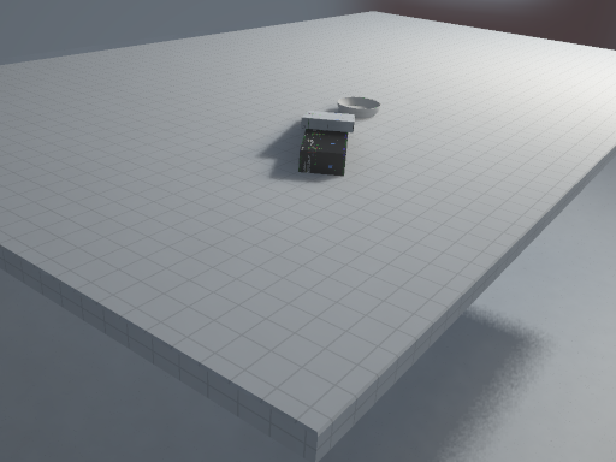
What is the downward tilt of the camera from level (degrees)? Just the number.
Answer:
27
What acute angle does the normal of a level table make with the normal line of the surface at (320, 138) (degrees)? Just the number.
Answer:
0
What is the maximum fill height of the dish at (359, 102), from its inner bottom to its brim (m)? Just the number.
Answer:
0.014
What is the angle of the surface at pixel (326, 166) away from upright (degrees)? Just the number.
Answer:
0
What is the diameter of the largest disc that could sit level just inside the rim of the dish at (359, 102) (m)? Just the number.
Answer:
0.073
